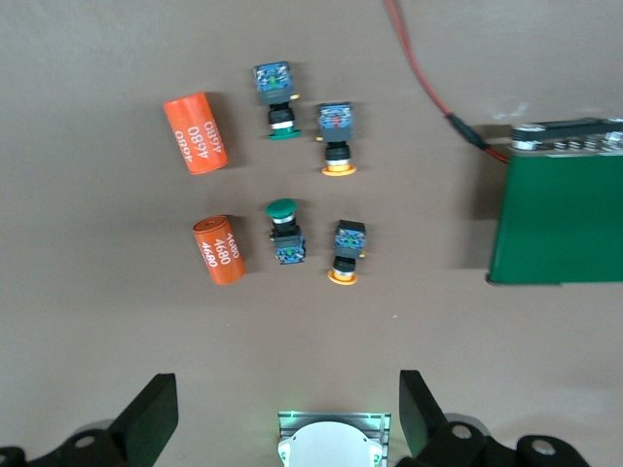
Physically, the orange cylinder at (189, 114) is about 79 mm in length.
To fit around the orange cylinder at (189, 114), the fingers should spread 45 mm.
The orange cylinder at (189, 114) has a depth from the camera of 395 mm.
